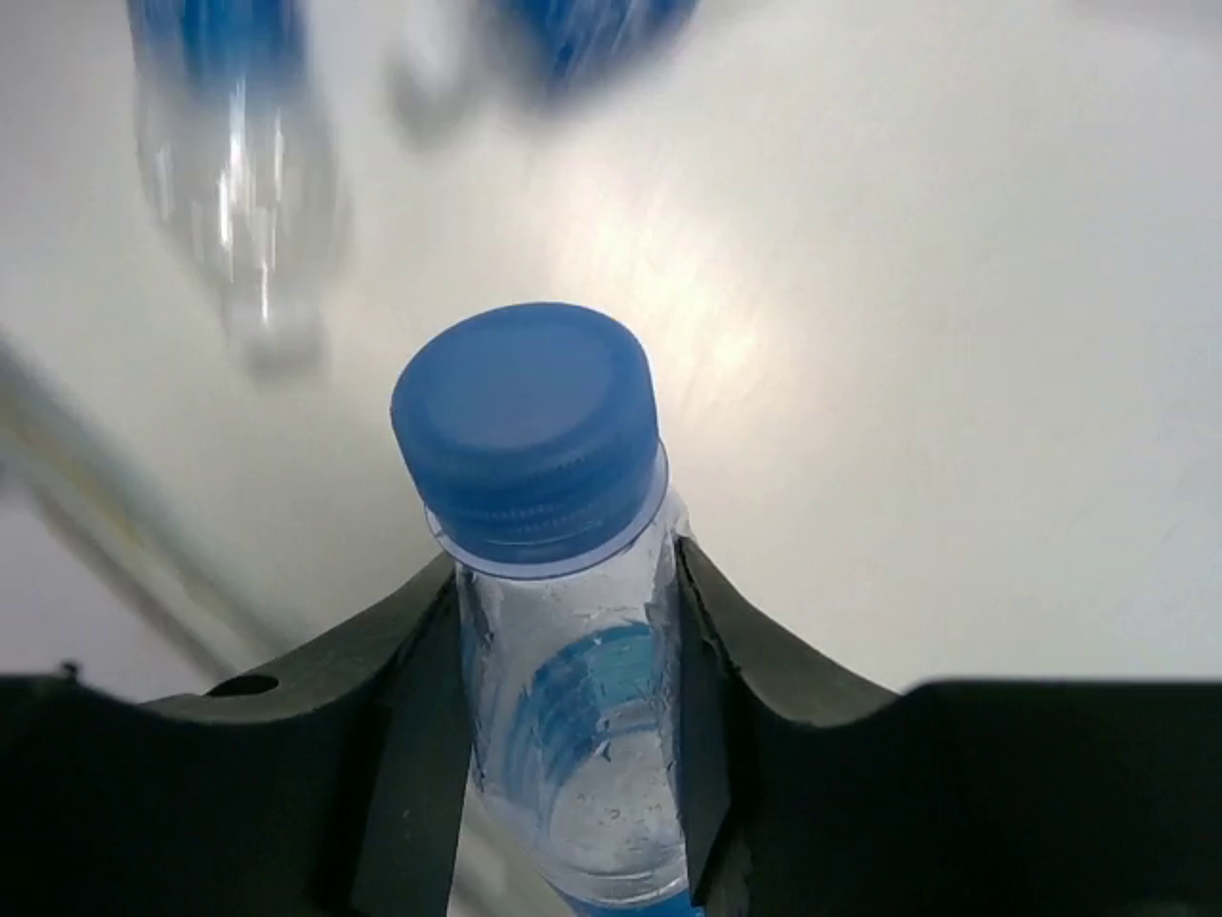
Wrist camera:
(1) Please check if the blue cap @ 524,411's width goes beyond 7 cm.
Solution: no
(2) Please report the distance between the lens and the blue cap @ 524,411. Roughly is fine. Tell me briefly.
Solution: The z-distance from the camera to the blue cap @ 524,411 is 10 cm.
